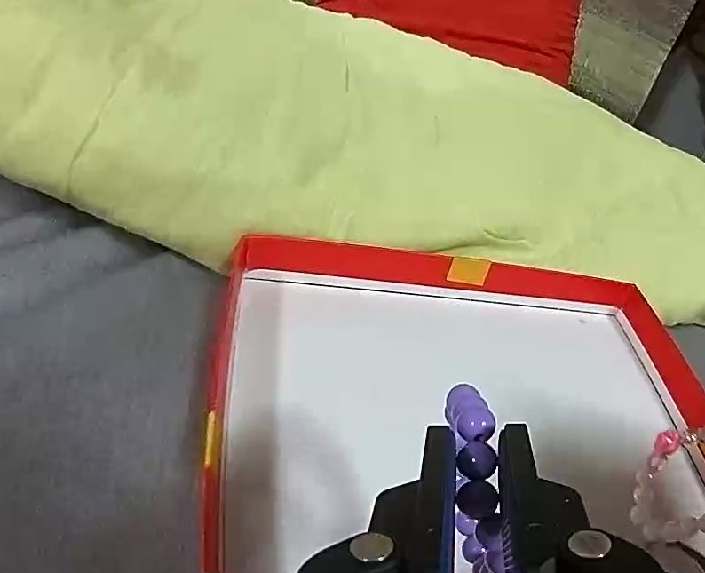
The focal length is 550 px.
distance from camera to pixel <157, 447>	9 inches.
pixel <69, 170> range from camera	10 inches.
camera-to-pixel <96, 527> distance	7 inches.
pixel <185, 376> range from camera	10 inches.
